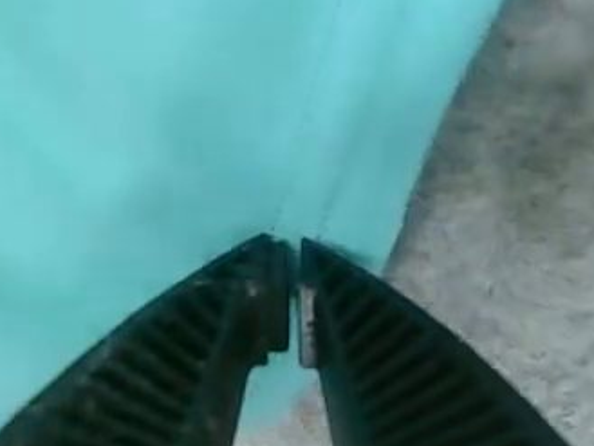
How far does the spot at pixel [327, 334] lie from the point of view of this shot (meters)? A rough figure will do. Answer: 0.11 m.
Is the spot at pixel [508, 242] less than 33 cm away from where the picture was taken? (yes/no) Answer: Yes.
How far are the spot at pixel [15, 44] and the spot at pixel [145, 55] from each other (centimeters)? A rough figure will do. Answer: 2 cm.
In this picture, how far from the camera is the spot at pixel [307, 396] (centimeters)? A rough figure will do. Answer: 16 cm.
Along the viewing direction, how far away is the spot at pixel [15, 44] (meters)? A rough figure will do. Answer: 0.13 m.
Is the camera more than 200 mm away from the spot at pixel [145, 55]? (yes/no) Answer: No.
